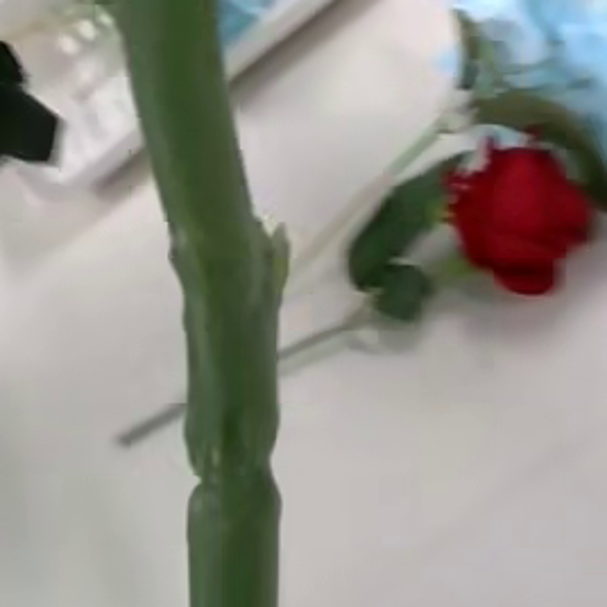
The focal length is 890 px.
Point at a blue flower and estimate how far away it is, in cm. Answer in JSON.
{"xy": [603, 60], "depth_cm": 42.0}
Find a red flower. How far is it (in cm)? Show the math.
Location: (522, 216)
Edges: (468, 259), (568, 179)
Size in the image = √((568 − 468)² + (259 − 179)²) = 128 px
Actual size ≈ 6.2 cm
Depth = focal length × actual size / size in the image = 890 × 6.2 / 128 = 43.1 cm
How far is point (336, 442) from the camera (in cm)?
47.4
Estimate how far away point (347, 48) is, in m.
0.700
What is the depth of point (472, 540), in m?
0.399
